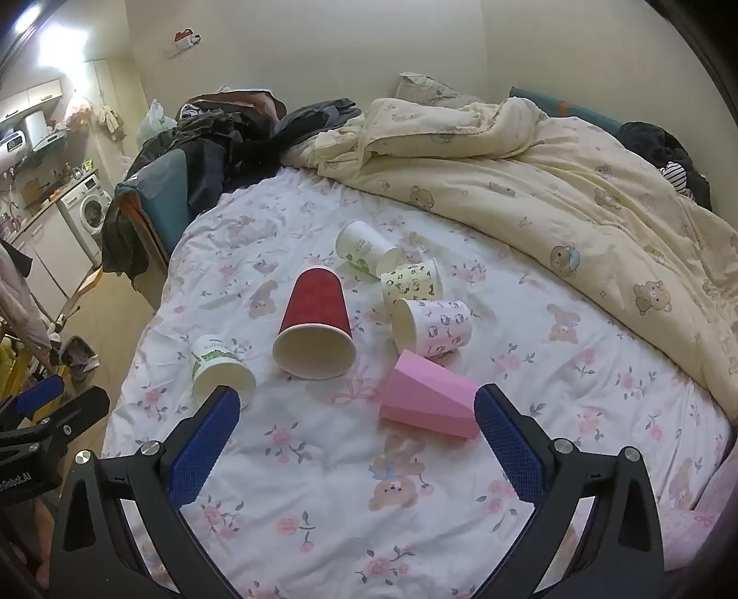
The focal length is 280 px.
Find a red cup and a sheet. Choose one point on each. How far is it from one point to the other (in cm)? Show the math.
Red cup: pixel (313, 346), depth ≈ 28.8 cm
Sheet: pixel (293, 514), depth ≈ 20.2 cm
Gap in the image plane ≈ 14.9 cm
Depth gap = 28.8 − 20.2 = 8.6 cm
Distance = √(gap in the image plane² + depth gap²) = √(14.9² + 8.6²) = 17.2 cm
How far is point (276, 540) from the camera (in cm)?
18.2
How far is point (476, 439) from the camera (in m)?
0.236
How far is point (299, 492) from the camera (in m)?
0.220
